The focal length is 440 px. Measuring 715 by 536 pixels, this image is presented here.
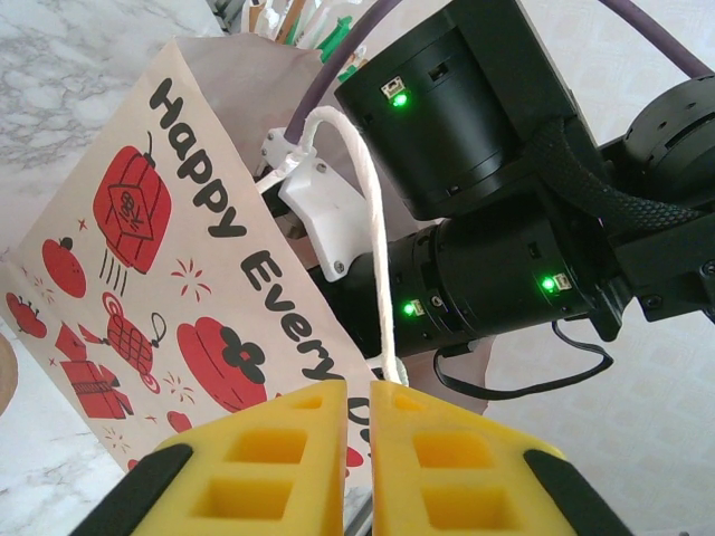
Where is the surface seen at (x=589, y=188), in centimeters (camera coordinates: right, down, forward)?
(7.0, -2.3, 13.1)

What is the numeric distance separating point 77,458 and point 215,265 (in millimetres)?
233

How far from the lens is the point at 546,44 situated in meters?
0.511

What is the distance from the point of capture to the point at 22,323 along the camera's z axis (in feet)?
0.963

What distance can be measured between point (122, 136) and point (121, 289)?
0.255 ft

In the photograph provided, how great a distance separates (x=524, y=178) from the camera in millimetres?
149

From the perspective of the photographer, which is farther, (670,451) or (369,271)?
(670,451)

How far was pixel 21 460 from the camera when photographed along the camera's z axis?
0.284 meters

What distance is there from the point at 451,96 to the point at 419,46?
1.8 centimetres

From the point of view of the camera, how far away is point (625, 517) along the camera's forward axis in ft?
1.956

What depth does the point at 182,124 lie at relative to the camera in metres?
0.161

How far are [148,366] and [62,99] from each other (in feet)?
1.062

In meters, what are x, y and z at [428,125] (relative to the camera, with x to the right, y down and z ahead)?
(0.024, -0.046, 0.144)

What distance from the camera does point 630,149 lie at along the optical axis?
0.158m

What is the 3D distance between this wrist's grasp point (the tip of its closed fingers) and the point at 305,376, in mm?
91

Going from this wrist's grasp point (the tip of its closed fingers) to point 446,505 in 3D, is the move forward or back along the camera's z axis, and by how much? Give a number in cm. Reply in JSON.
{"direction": "back", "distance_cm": 3.8}

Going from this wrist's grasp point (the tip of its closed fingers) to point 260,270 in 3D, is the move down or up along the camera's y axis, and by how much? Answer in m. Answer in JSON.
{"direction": "up", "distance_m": 0.028}

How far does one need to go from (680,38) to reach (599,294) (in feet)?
1.498

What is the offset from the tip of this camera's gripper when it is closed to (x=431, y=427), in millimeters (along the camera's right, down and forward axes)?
(11, -4, -25)

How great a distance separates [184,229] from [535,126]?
0.448ft

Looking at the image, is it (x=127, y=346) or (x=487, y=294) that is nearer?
(x=487, y=294)

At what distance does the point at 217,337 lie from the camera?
0.195 meters

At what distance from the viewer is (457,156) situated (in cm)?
14.6

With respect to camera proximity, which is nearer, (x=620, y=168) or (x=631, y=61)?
(x=620, y=168)

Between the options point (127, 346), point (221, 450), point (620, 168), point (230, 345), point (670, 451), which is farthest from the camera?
point (670, 451)

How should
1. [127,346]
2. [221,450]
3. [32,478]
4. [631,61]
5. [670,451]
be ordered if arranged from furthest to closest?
[670,451] → [631,61] → [32,478] → [127,346] → [221,450]

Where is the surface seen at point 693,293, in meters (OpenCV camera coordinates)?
(0.103, 0.008, 0.132)
